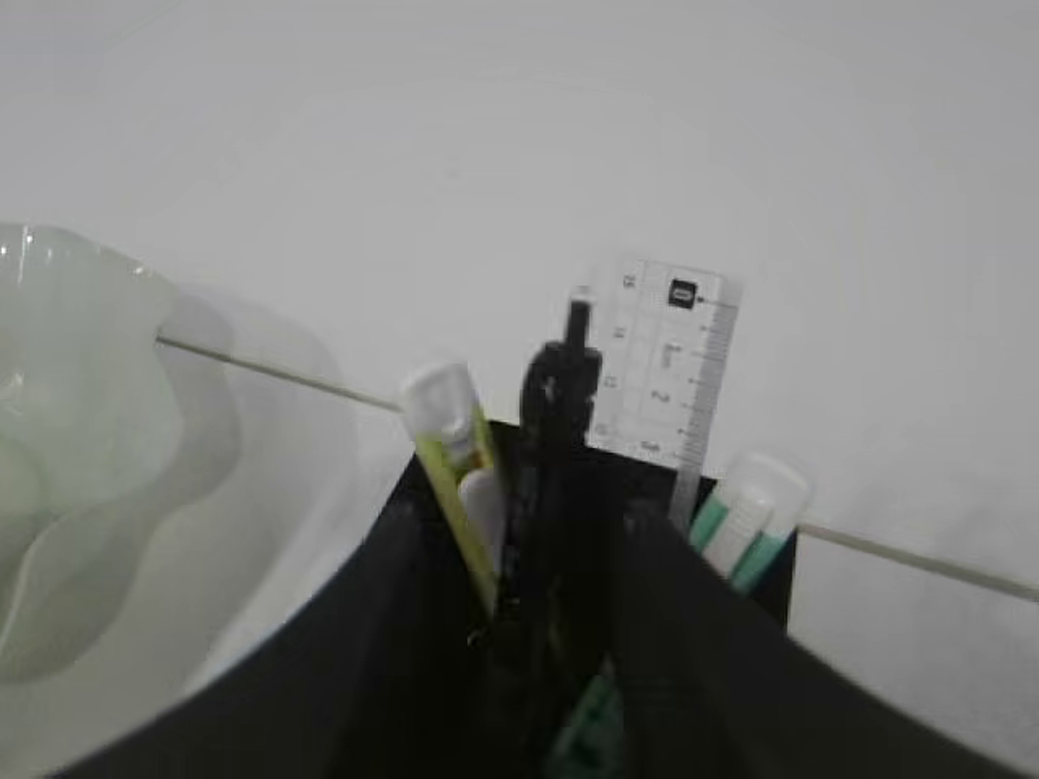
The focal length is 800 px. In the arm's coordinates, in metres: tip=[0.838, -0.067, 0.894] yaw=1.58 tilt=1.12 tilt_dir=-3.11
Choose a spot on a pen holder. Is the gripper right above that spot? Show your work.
Pen holder: pixel (486, 648)
Going straight down, the gripper lands at: (524, 642)
Offset right in the image ≈ -0.008 m
Offset up in the image ≈ 0.001 m
Image right, in the arm's axes = (cos(yaw), sin(yaw)) = (cos(1.58), sin(1.58)) = (-0.009, 1.000)
Image up, in the arm's axes = (-sin(yaw), cos(yaw)) = (-1.000, -0.009)
Move = offset right · image right + offset up · image up = -0.008 · (-0.009, 1.000) + 0.001 · (-1.000, -0.009) = (-0.001, -0.008) m
Goal = tip + move = (0.838, -0.067) + (-0.001, -0.008) = (0.837, -0.075) m
Length of the move = √((-0.001)² + (-0.008)²) = 0.008 m
Lined up (within 0.02 m)? 0.008 < 0.02, so yes
